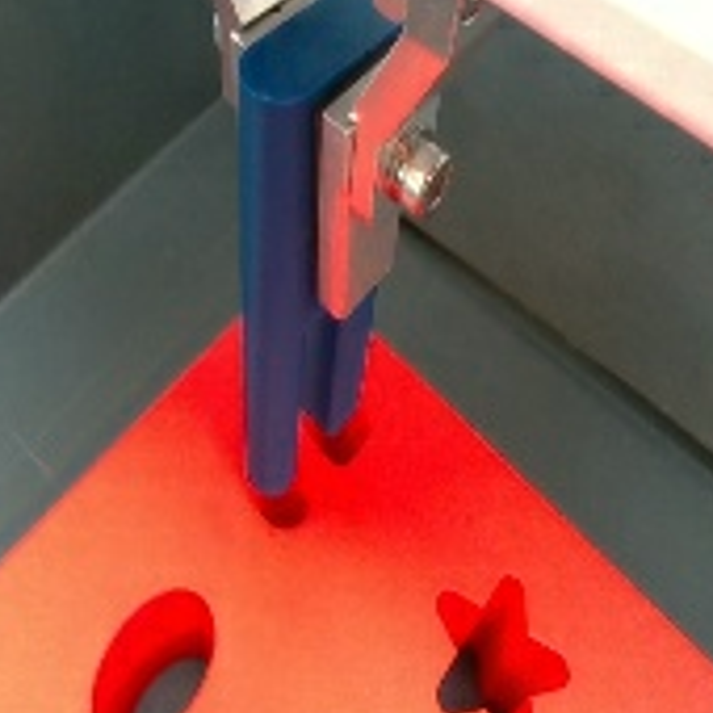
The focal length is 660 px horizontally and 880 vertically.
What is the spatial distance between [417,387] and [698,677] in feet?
0.33

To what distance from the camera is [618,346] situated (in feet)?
0.95

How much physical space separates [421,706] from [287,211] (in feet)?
0.35

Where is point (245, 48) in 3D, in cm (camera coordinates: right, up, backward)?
(-2.2, 4.6, -12.8)

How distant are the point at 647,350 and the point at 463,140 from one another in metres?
0.10

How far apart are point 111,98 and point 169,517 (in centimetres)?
17.5

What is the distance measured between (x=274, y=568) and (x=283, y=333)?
6.4 cm

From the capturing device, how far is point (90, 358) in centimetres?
26.9

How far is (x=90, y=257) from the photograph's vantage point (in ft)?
0.96

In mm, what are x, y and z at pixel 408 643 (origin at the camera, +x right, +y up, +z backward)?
(14, -60, -184)

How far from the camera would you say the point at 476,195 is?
308 mm

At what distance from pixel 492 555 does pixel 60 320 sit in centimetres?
19.4

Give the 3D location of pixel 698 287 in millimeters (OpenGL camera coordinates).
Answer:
(136, 21, -277)

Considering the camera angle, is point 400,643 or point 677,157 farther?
point 677,157

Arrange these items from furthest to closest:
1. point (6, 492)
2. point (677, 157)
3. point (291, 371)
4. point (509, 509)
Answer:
point (677, 157) → point (6, 492) → point (509, 509) → point (291, 371)

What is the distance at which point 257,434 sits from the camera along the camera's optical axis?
172 mm

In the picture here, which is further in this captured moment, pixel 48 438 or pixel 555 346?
pixel 555 346

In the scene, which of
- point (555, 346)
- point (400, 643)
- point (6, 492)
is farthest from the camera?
point (555, 346)

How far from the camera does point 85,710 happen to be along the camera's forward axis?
6.45 inches

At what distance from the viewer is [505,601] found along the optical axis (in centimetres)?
20.1

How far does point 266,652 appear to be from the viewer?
0.18 m

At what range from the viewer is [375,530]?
7.79 inches

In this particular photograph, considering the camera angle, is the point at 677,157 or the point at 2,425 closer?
the point at 2,425
